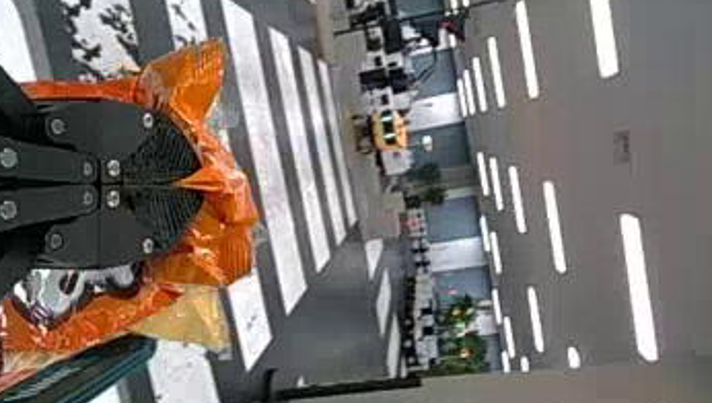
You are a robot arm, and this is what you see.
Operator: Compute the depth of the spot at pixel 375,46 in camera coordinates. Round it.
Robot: about 859 centimetres
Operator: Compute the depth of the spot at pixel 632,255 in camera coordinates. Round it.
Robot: about 377 centimetres
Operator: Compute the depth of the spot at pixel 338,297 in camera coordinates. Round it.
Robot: about 465 centimetres
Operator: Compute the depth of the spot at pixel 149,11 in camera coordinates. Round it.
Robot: about 201 centimetres
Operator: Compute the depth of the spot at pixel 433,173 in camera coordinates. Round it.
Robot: about 1341 centimetres
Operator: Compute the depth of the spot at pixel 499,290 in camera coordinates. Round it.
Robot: about 1221 centimetres
